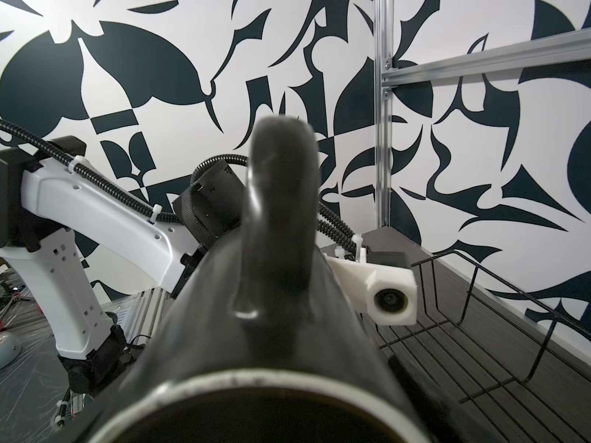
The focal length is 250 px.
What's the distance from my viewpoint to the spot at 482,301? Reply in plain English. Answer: Estimated at 50.2cm.
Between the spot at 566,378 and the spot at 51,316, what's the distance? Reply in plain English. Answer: Roughly 74.7cm.
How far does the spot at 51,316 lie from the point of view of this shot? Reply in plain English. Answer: It's roughly 32.7cm from the lens.
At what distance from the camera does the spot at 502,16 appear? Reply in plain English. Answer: It's roughly 40.2cm from the lens.
